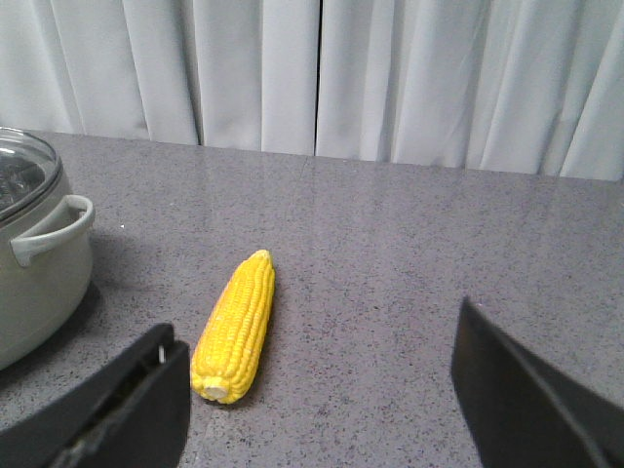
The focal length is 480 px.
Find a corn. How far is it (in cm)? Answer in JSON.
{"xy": [226, 356], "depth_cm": 36.5}
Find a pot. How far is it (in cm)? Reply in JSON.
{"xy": [46, 258], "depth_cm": 38.4}
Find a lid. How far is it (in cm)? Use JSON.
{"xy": [29, 161], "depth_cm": 45.5}
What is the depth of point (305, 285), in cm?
51.0
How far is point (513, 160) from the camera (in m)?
0.76
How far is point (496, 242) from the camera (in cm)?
59.2
